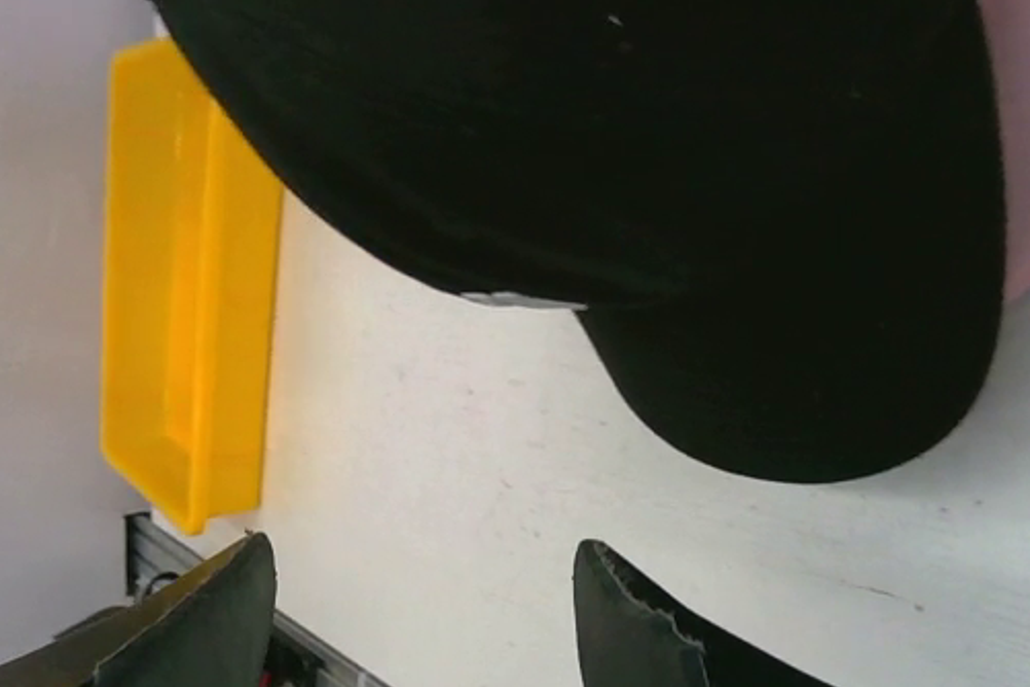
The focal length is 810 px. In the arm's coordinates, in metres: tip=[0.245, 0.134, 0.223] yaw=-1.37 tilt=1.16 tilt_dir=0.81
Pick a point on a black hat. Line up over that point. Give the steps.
Black hat: at (806, 266)
Going straight down, the gripper lands at: (911, 504)
Gap right in the picture ≈ 0.025 m (measured parallel to the ground, though from here the point appears left of the landing spot)
Gap up in the picture ≈ 0.061 m
Picture right, in the arm's axes = (cos(yaw), sin(yaw)) = (cos(-1.37), sin(-1.37)) = (0.199, -0.980)
Picture up, in the arm's axes = (-sin(yaw), cos(yaw)) = (0.980, 0.199)
Move = gap right × picture right + gap up × picture up = 0.025 × (0.199, -0.980) + 0.061 × (0.980, 0.199) = (0.065, -0.012) m
Target = tip + move = (0.245, 0.134) + (0.065, -0.012) = (0.310, 0.122) m
Distance to move = √(0.065² + (-0.012)²) = 0.066 m
Lined up to begin with (within 0.02 m)? 0.066 ≥ 0.02, so no
